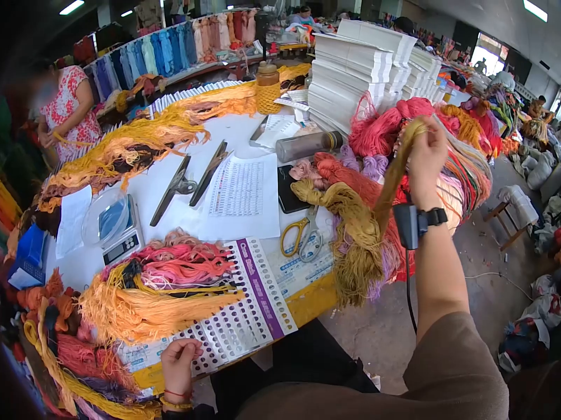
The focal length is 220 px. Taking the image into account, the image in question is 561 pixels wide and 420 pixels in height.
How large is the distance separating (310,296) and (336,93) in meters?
0.60

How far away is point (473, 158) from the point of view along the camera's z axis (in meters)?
0.52

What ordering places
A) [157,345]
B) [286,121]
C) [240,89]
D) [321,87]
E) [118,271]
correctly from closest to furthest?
[157,345]
[118,271]
[321,87]
[286,121]
[240,89]

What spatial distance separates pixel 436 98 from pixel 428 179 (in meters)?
0.79

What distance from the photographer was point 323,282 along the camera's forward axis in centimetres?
44.8

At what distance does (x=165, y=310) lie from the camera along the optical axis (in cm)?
38.0

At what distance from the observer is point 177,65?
1.81 metres

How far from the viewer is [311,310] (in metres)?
0.41

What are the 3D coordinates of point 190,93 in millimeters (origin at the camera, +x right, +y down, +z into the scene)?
(-481, -592, 924)

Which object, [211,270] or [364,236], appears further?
[211,270]

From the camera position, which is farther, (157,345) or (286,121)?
(286,121)

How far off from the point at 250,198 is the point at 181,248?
228 mm

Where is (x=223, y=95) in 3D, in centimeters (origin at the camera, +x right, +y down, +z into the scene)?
(-26.7, -51.3, 85.4)

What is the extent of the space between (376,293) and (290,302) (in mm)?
191

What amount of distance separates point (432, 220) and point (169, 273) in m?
0.52

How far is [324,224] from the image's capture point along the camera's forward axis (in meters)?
0.53

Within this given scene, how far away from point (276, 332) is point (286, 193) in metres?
0.36

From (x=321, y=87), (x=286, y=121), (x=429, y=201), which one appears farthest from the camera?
(x=286, y=121)

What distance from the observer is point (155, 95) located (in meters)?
1.71

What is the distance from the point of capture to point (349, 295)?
0.42m

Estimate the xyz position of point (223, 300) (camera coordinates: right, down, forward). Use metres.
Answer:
(-0.125, 0.189, 0.416)

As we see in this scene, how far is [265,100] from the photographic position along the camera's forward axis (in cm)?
80.9

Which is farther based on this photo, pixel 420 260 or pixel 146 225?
pixel 146 225
